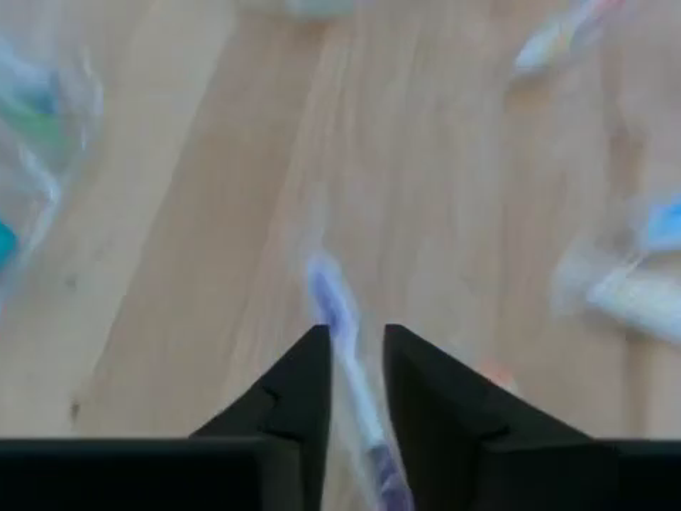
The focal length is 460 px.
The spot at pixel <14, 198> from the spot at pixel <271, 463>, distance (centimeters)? 19.8
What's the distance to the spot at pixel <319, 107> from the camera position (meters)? 0.210
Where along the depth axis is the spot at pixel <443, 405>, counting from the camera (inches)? 2.7
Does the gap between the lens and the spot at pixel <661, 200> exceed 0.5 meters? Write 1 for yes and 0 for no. 0
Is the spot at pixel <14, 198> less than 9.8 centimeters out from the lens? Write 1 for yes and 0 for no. 0
